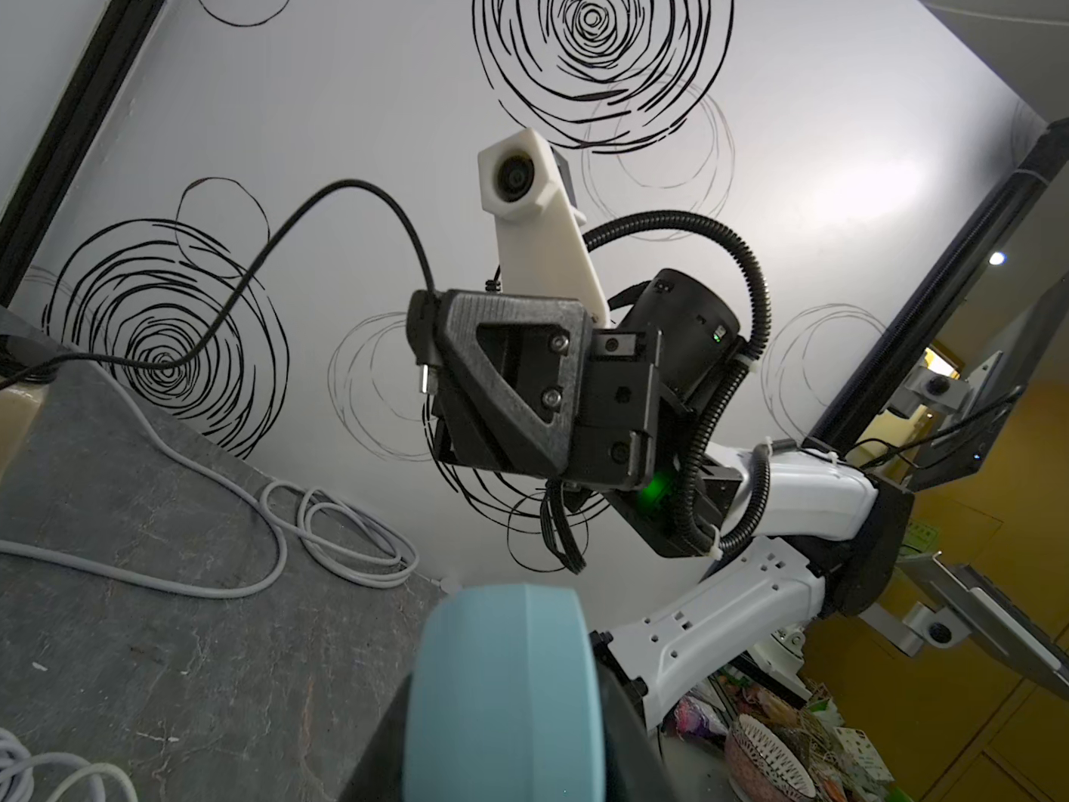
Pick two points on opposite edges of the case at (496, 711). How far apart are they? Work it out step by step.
True size ≈ 2.6 cm
Endpoints: (407, 711), (600, 711)
Size in the image = 600 − 407 = 193 px
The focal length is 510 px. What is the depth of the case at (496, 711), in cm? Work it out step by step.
Distance from the camera = focal length × true size / size in the image = 510 × 2.6 / 193 = 6.9 cm
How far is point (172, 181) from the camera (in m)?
0.635
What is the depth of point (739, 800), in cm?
67.2
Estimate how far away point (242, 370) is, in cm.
67.0
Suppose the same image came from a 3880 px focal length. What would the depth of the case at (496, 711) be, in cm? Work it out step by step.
Distance from the camera = focal length × true size / size in the image = 3880 × 2.6 / 193 = 52.3 cm
